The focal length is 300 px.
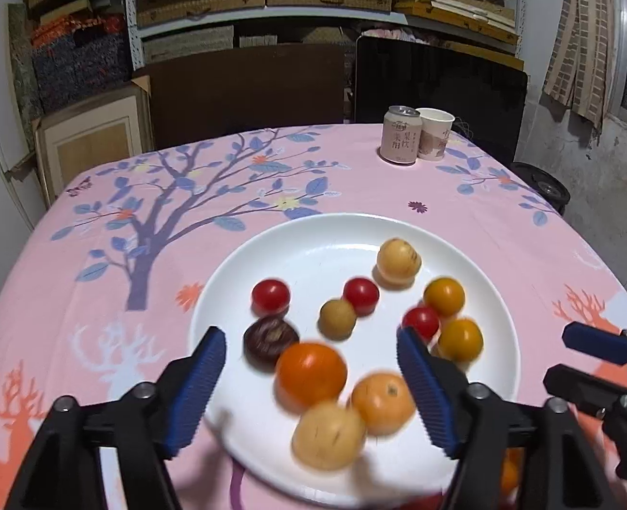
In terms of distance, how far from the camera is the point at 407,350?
0.105 meters

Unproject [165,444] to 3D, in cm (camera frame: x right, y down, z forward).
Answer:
(-3.7, 4.7, 5.7)

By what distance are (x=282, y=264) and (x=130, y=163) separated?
42.2 cm

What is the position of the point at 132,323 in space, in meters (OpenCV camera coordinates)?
(-0.170, 0.064, 0.237)

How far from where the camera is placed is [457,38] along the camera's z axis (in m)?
1.073

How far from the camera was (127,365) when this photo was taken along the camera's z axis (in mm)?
206

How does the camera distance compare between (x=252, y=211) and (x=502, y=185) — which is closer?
(x=252, y=211)

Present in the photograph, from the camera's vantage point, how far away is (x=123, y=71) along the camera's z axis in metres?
0.938

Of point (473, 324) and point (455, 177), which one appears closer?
point (473, 324)

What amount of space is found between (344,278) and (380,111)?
1.116 metres

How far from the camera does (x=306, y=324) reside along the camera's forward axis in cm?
24.1

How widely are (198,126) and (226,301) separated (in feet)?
3.704

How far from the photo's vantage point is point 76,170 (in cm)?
98.6

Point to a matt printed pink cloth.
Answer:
(72, 301)

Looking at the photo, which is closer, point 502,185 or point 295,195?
point 295,195

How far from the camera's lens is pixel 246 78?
3.429 feet

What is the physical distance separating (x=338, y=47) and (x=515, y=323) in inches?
48.42

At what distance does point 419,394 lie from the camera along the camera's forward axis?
0.290ft
